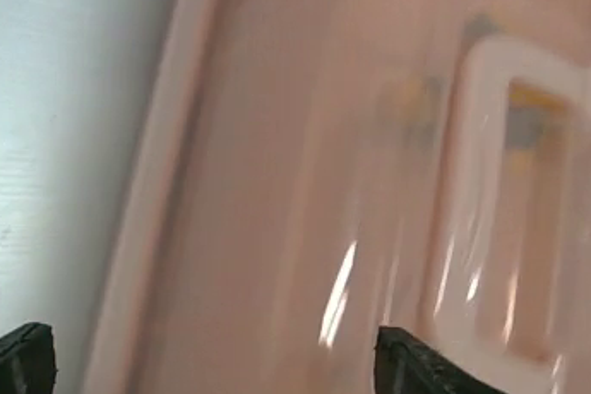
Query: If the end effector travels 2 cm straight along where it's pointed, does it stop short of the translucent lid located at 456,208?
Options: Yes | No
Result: Yes
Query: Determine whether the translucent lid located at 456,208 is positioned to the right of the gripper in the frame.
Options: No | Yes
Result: Yes
